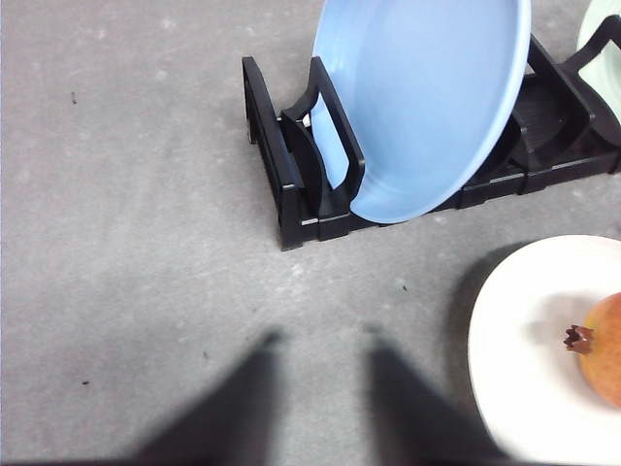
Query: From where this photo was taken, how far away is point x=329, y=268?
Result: About 33.2 centimetres from the camera.
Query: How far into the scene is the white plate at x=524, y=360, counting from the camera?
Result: 30.4 centimetres or so.
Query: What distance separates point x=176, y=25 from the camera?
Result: About 45.8 centimetres.
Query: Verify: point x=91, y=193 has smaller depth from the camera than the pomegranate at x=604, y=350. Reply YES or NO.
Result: NO
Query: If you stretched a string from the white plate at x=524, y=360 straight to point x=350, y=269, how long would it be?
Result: They're about 13.5 centimetres apart.
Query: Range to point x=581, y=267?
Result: That's 33.4 centimetres.
